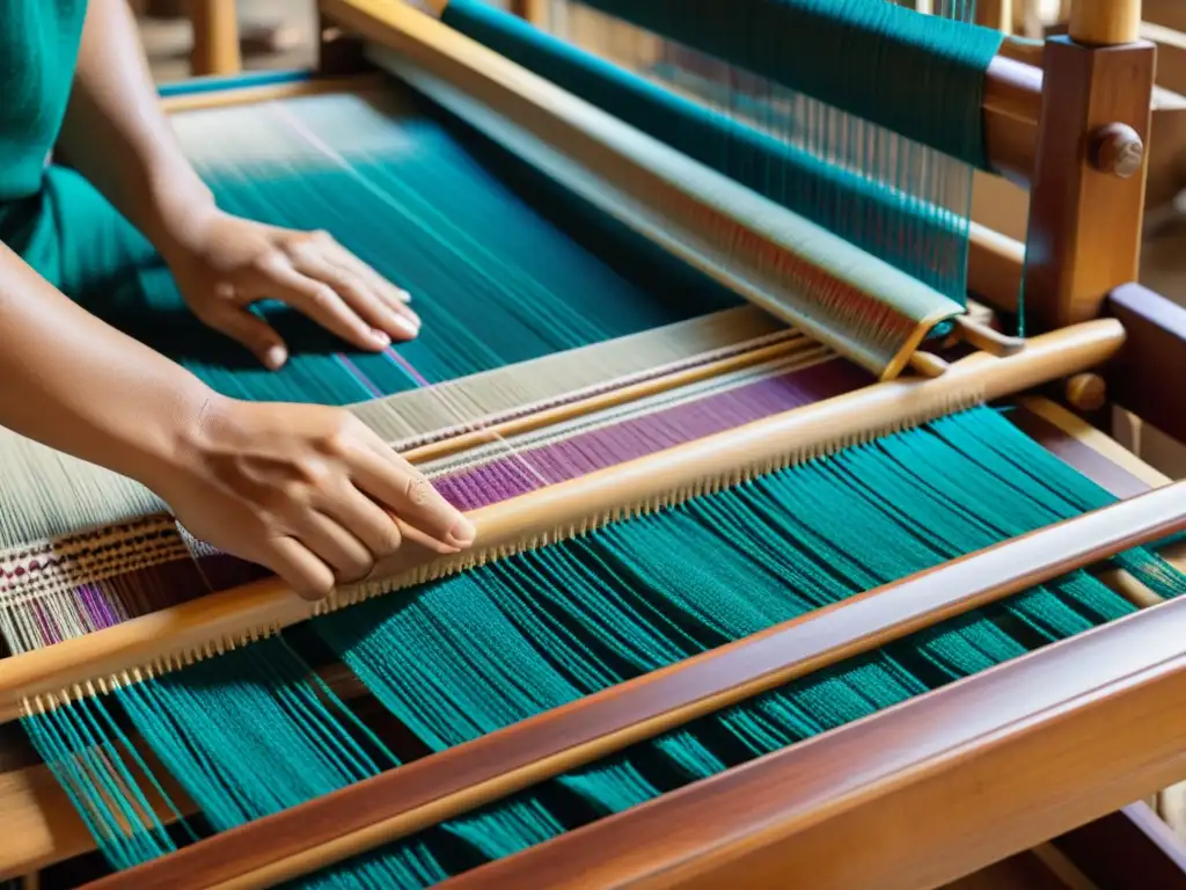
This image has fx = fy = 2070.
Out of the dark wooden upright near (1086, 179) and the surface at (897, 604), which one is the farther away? The dark wooden upright near (1086, 179).
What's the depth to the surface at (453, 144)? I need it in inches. 79.3in.
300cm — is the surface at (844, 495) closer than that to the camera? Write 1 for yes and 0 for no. 1
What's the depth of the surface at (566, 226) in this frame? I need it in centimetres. 179.6cm.
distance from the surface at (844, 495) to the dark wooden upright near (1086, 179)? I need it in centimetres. 28.3cm.
